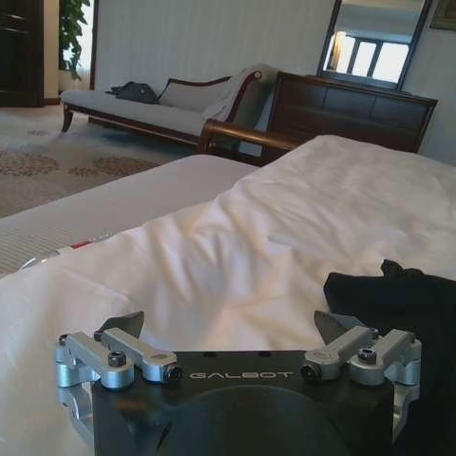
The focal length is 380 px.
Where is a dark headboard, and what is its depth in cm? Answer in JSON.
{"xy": [313, 106], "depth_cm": 277.4}
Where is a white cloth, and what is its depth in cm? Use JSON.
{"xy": [225, 273], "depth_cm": 38.3}
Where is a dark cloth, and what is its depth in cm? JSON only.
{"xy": [137, 92], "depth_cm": 340.0}
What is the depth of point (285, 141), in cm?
160.8
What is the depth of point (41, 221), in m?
0.776
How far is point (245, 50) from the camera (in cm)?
321.8
